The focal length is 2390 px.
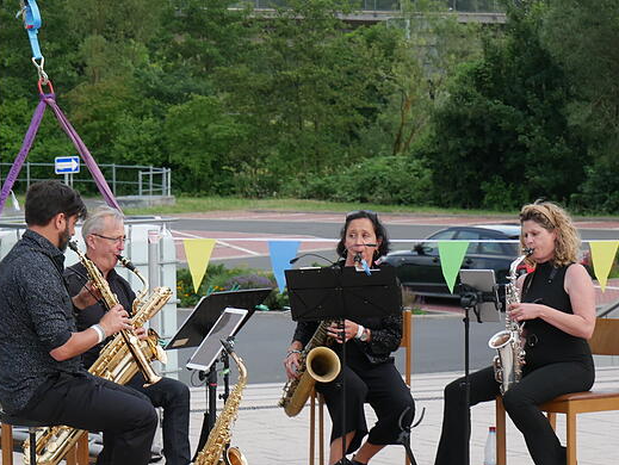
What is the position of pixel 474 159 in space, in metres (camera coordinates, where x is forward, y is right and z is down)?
(76.13, 5.23, -2.33)

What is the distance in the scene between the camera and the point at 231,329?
39.0 feet

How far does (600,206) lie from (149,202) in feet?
44.9

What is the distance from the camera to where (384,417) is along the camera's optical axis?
13.3m

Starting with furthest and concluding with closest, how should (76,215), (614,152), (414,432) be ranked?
(614,152) > (414,432) > (76,215)

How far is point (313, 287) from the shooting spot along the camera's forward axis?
12622 millimetres

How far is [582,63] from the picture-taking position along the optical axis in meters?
73.5

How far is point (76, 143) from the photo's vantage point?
50.1 ft

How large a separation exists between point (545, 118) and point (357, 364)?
63.3m

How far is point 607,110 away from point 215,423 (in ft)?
206

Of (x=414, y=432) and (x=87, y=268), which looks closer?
(x=87, y=268)

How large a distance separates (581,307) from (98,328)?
3.04 meters

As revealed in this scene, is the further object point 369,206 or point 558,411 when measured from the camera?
point 369,206

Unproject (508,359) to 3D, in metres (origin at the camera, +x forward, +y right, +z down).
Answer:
(13.01, 1.08, 0.69)

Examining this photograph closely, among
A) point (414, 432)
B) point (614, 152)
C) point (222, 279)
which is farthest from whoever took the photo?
point (614, 152)

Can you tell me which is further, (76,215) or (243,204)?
(243,204)

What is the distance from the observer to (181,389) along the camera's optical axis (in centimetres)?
1287

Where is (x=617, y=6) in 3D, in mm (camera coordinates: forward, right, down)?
(71414, 9166, -6733)

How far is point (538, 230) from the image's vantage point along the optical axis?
13.1 metres

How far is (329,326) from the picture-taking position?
13.2m

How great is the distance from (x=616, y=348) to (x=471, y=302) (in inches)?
59.1

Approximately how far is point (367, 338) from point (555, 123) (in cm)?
6342

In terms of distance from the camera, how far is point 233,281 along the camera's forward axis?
35.4m
